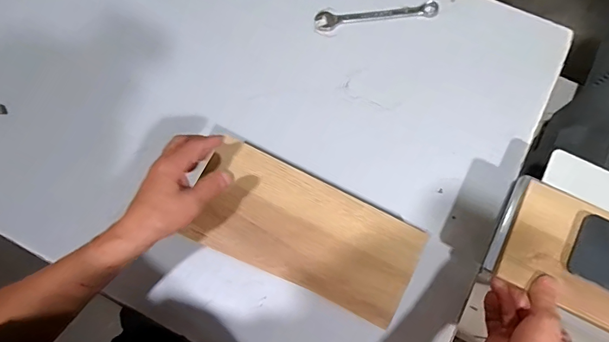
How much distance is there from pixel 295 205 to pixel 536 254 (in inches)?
11.41

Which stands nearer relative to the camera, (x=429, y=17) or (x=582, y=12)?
(x=429, y=17)

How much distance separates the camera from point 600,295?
0.491 meters

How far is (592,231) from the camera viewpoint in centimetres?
50.9

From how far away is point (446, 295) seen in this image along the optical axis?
59.2cm

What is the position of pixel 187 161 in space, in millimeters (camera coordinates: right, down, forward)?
(-129, -10, 454)

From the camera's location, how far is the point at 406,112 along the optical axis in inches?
27.05

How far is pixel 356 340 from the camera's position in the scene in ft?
1.842

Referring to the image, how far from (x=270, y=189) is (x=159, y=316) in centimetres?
24.2

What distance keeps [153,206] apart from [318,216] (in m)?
0.215

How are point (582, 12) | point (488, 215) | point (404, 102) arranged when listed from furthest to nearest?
1. point (582, 12)
2. point (404, 102)
3. point (488, 215)

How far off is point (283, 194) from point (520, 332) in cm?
30.8

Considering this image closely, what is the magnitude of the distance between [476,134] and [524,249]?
0.699 ft

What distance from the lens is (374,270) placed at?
1.701 feet

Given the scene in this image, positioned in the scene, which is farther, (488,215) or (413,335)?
(488,215)

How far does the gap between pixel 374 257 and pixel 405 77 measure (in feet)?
1.049

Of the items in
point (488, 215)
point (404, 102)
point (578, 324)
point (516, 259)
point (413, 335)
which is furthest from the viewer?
point (578, 324)

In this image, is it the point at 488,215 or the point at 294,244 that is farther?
the point at 488,215

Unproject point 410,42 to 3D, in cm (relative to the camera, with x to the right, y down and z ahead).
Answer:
(16.8, -20.7, 70.9)

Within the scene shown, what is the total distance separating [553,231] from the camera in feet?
1.708

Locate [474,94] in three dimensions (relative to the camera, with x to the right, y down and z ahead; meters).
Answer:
(0.263, -0.118, 0.688)

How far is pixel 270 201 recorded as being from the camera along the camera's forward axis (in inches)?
21.72

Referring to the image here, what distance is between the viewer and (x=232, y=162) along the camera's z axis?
1.835 ft
